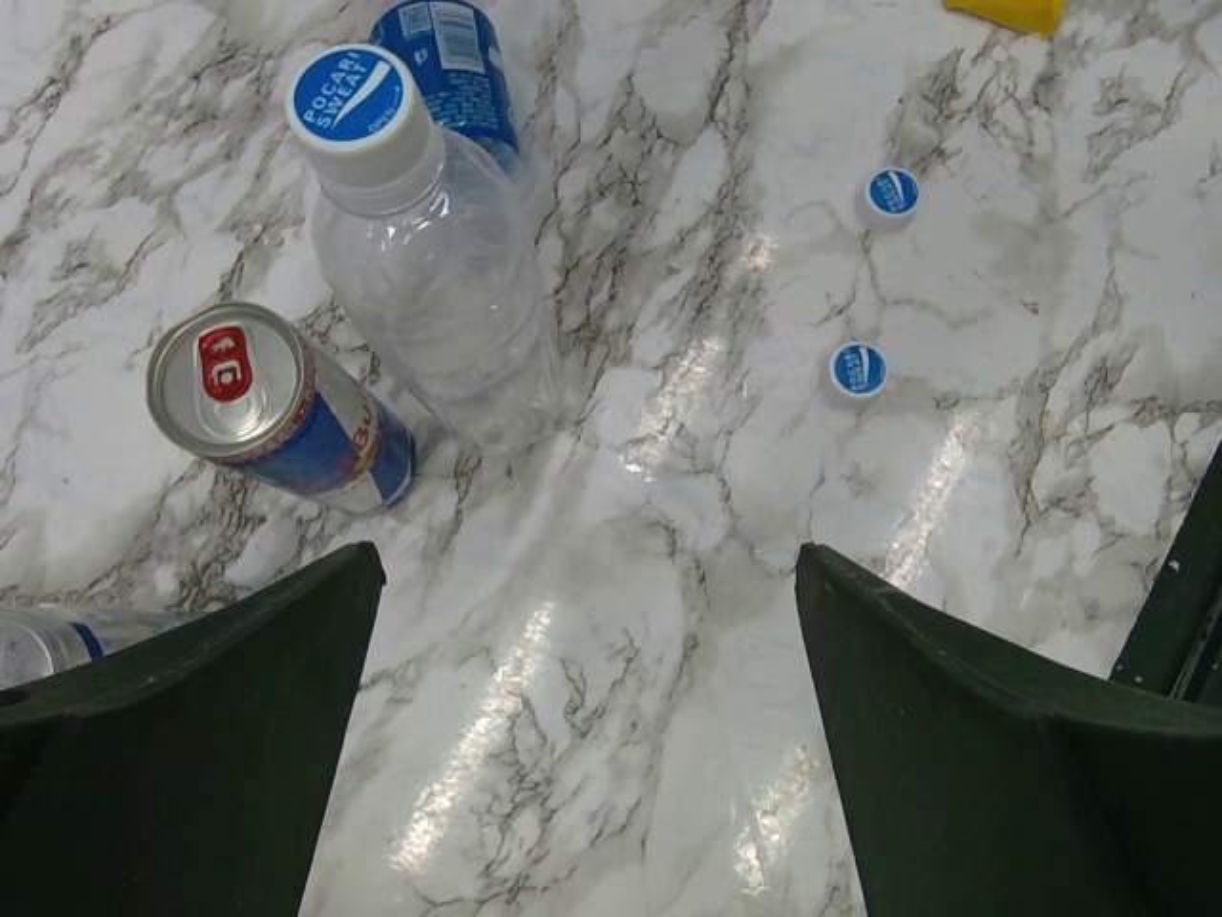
If the image were mirrored left to right before planning, on which side, left or right, would the cap at (371,142) appear? -> Right
Pulling the bottle at (422,239) to centre it in the picture: is the trailing edge its left or right side? -> Left
